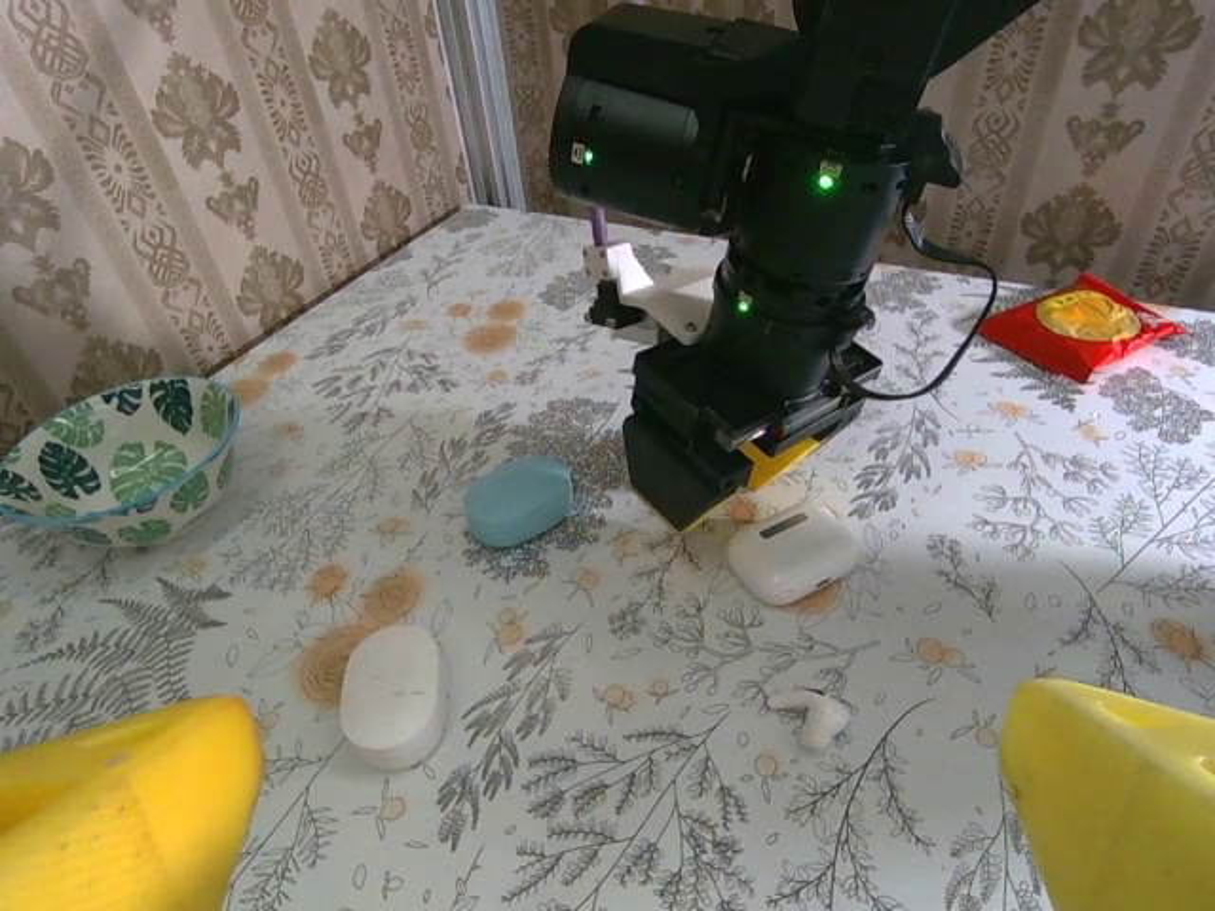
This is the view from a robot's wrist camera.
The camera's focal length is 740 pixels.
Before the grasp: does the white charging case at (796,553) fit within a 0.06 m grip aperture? Yes
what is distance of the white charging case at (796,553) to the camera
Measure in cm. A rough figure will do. 35 cm
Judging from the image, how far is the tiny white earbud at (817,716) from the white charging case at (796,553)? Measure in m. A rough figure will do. 0.08 m
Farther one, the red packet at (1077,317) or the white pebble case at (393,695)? The red packet
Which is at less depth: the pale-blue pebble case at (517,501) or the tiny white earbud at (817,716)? The tiny white earbud
